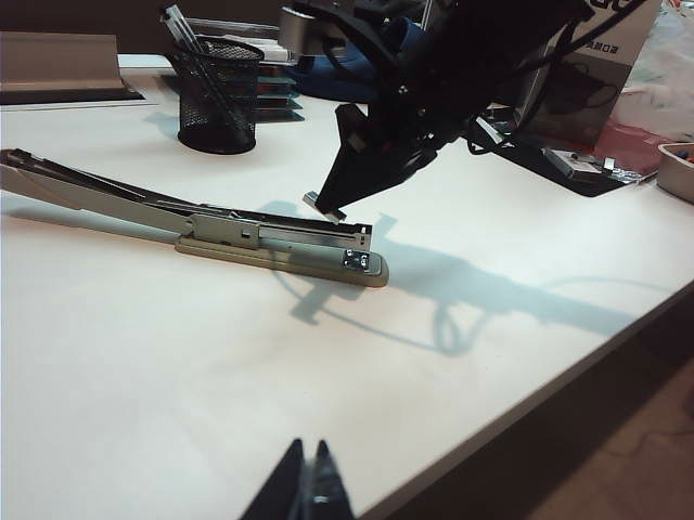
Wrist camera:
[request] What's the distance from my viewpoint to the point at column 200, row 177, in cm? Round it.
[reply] around 48 centimeters
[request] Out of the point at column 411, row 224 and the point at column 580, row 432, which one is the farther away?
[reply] the point at column 580, row 432
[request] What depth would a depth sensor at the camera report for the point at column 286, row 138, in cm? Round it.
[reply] around 60 centimeters
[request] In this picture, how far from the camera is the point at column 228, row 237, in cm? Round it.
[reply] around 37 centimeters
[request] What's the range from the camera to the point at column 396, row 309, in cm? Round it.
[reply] around 36 centimeters
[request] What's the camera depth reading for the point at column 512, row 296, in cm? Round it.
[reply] around 40 centimeters
